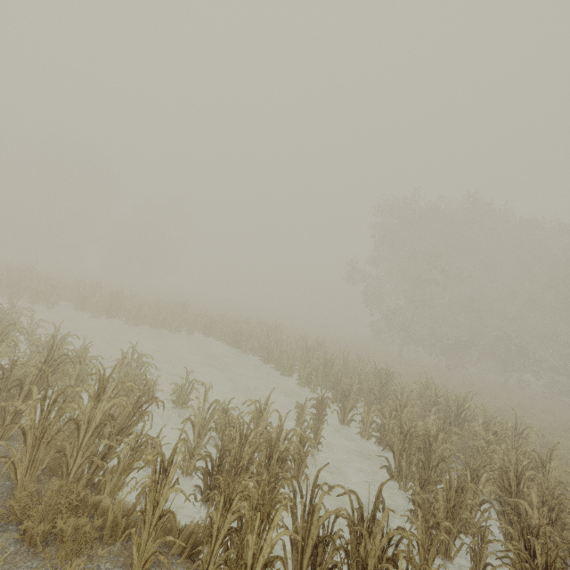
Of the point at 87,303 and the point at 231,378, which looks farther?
the point at 87,303

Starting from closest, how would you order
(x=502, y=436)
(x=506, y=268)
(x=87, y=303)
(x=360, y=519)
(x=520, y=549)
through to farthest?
(x=520, y=549)
(x=360, y=519)
(x=502, y=436)
(x=87, y=303)
(x=506, y=268)

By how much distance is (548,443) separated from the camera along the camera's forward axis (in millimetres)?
12125

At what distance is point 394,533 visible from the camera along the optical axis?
3.86 meters

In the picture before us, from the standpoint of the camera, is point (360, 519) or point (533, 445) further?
point (533, 445)

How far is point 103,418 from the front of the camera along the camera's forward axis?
469cm

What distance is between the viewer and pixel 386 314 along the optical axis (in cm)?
2681

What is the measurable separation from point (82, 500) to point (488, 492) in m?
9.13

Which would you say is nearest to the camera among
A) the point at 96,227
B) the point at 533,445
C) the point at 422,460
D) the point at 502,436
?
the point at 422,460

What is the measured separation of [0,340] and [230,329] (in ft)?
43.0

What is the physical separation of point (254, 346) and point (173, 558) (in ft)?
47.7

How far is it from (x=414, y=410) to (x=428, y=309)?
22561 mm

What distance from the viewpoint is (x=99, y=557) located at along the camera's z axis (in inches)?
136

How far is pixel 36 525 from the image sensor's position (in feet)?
11.6

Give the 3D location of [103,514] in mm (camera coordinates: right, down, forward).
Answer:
(-2488, 3148, 3912)

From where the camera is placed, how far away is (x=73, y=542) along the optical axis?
11.3 feet

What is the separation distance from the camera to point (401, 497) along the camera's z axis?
22.6 feet

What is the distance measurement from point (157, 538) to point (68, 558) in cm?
101

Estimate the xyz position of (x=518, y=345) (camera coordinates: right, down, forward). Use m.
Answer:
(20.85, 5.36, 25.42)

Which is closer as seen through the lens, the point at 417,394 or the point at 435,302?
the point at 417,394
